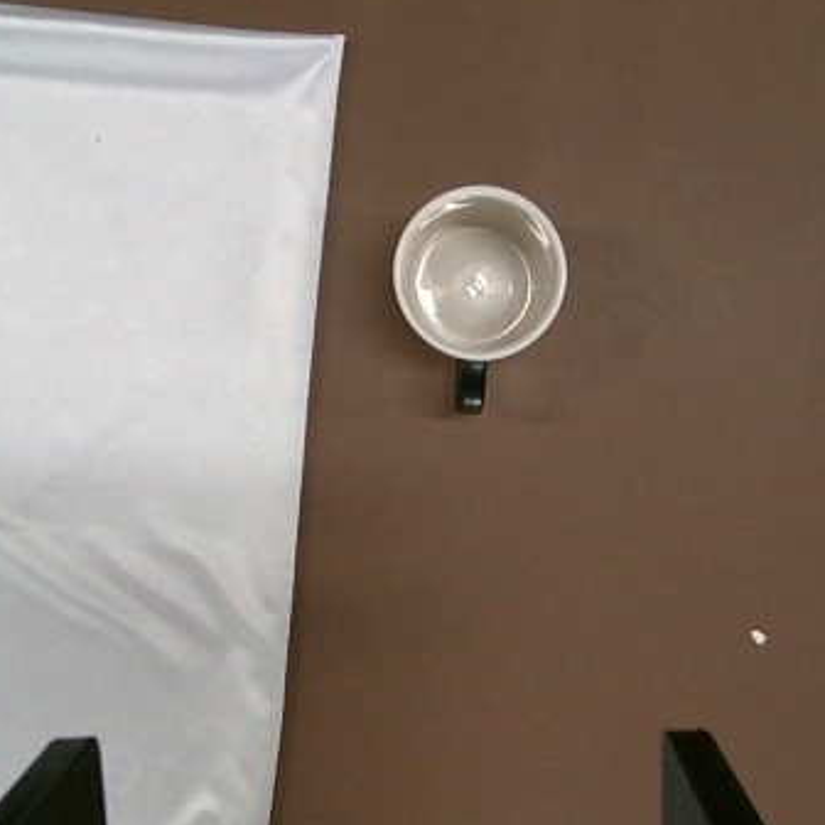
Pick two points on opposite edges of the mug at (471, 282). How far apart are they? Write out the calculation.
Real size ≈ 11.1 cm
Endpoints: (426, 339), (534, 205)
Size in pixels = √((534 - 426)² + (339 - 205)²) = 172 px
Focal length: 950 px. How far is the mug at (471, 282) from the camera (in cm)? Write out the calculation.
Depth = focal length × real size / size in pixels = 950 × 11.1 / 172 = 61.3 cm
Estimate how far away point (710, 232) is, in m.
0.628
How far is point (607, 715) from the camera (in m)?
0.634
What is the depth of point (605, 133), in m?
0.627
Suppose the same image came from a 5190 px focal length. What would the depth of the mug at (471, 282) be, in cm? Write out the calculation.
Depth = focal length × real size / size in pixels = 5190 × 11.1 / 172 = 334.9 cm
